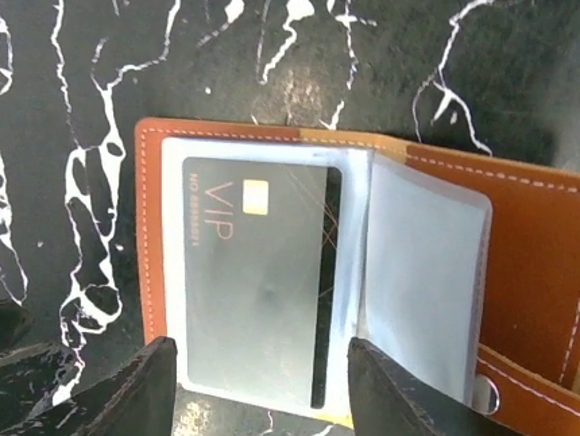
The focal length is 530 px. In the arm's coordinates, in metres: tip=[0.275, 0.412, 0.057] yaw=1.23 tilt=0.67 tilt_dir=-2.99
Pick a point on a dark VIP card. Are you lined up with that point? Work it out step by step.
Dark VIP card: at (259, 220)
Spot straight below the gripper: (299, 317)
Error right in the image ≈ -0.013 m
Error up in the image ≈ 0.033 m
Image right, in the arm's axes = (cos(yaw), sin(yaw)) = (cos(1.23), sin(1.23)) = (0.334, 0.942)
Image up, in the arm's axes = (-sin(yaw), cos(yaw)) = (-0.942, 0.334)
Move = error right × image right + error up × image up = -0.013 × (0.334, 0.942) + 0.033 × (-0.942, 0.334) = (-0.035, -0.001) m
Goal = tip + move = (0.275, 0.412) + (-0.035, -0.001) = (0.240, 0.411) m
Length of the move = √((-0.035)² + (-0.001)²) = 0.035 m
Lined up (within 0.02 m)? 0.035 ≥ 0.02, so no
